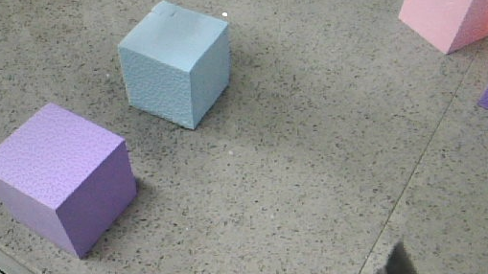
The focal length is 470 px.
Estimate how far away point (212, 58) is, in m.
0.345
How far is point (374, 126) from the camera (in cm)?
36.9
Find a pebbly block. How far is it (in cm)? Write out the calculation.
Position in the image: (174, 57)
Edges: (152, 114), (195, 11)
Size in pixels = sqrt((195 - 152)^2 + (114 - 11)^2) = 112 px
Actual size: about 8.3 cm
Depth = focal length * actual size / size in pixels = 470 * 8.3 / 112 = 34.8 cm
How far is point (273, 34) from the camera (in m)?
0.435
